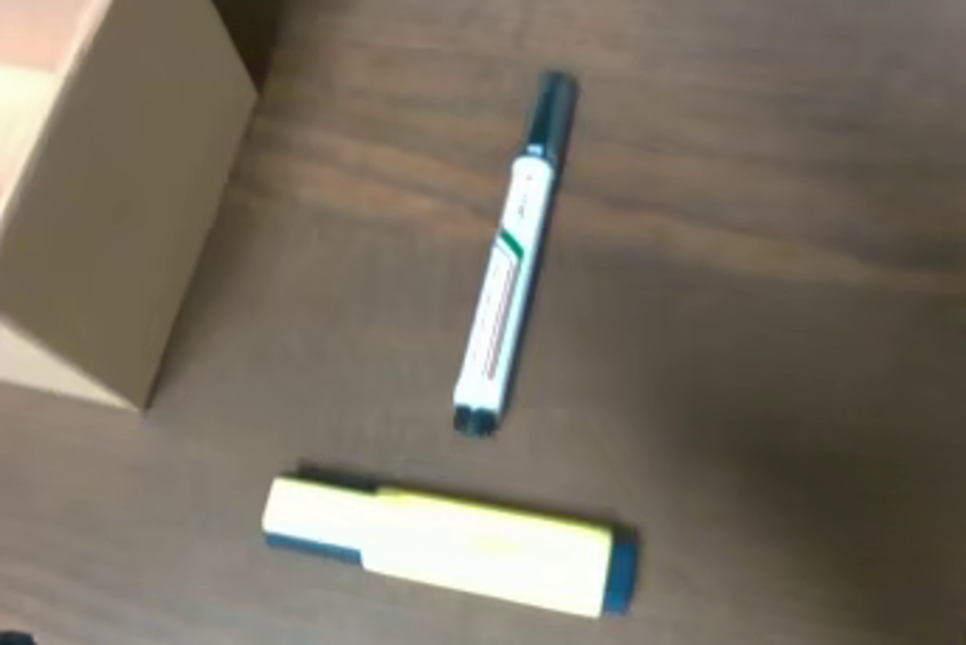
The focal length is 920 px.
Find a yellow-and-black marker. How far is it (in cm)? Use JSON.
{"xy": [533, 559], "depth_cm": 27.8}
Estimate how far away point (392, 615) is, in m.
0.289
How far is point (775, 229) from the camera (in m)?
0.321
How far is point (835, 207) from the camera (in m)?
0.322
